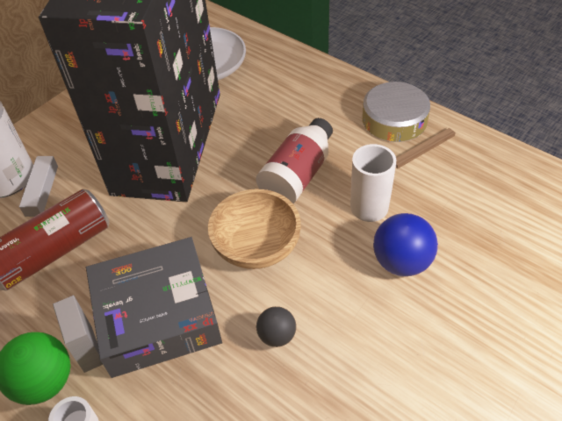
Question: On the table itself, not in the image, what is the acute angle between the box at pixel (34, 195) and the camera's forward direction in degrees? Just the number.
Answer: 3

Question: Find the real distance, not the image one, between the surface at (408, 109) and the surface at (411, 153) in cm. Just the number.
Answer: 6

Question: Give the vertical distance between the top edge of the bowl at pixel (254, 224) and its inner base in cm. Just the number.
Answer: 3

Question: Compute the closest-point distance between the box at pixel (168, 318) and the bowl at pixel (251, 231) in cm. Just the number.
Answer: 2

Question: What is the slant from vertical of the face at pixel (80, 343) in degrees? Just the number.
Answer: 0

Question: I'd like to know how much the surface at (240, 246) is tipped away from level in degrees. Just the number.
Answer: 0

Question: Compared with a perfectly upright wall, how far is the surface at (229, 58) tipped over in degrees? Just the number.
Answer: 90

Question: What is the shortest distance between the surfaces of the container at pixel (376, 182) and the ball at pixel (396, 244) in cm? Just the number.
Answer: 3

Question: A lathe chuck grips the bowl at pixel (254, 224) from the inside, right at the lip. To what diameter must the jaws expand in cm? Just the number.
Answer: 9

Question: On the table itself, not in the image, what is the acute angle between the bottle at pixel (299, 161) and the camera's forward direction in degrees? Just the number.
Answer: 33

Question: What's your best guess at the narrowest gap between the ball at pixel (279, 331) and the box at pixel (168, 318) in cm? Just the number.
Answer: 4

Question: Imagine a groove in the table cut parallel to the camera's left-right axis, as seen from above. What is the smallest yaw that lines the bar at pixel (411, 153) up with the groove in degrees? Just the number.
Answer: 35

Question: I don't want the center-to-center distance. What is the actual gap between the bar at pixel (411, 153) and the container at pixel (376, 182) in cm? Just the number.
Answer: 5

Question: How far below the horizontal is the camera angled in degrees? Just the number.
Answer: 51

